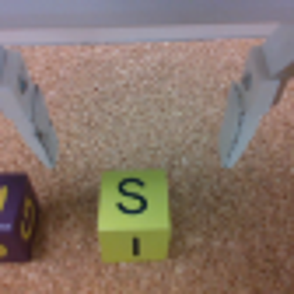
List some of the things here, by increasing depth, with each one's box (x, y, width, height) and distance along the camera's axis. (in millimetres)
1. yellow-green letter cube: [98, 172, 74, 90]; 174 mm
2. purple letter cube: [0, 175, 38, 87]; 179 mm

